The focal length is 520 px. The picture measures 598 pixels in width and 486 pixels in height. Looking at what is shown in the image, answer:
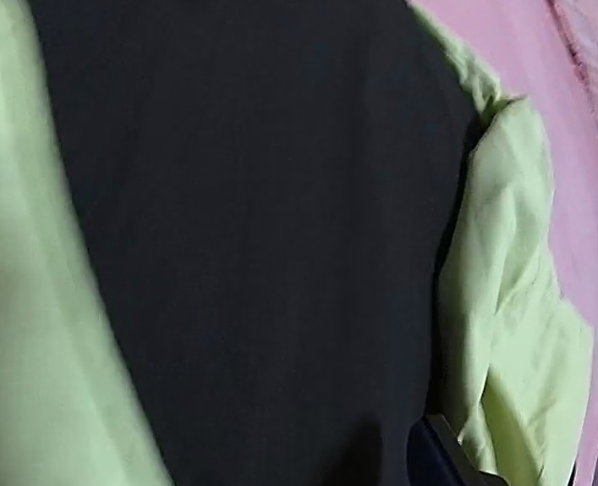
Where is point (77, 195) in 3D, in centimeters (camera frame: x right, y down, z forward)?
(-4.7, -1.1, 10.4)

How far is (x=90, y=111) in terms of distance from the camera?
10.9 cm

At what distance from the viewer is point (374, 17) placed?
21.4cm

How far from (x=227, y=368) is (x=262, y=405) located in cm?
1.5

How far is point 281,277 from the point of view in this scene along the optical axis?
0.471ft

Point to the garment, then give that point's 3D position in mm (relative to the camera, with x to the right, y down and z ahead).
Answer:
(245, 224), at (-14, -5, 137)

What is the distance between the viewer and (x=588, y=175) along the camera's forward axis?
0.973 m

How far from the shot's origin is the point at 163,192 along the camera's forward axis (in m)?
0.120

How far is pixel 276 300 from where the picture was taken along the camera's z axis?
5.50 inches

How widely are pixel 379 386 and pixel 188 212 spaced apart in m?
0.090

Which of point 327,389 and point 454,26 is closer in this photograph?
point 327,389

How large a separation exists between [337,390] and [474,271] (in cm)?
9.6

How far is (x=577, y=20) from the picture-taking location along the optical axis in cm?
110.9

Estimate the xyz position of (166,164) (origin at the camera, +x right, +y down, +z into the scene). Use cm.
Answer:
(-3.2, -1.9, 12.2)

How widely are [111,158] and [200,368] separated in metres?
0.053

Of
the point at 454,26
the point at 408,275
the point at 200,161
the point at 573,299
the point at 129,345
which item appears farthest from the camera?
the point at 573,299

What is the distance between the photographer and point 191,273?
122 millimetres

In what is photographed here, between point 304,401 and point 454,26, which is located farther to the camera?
point 454,26
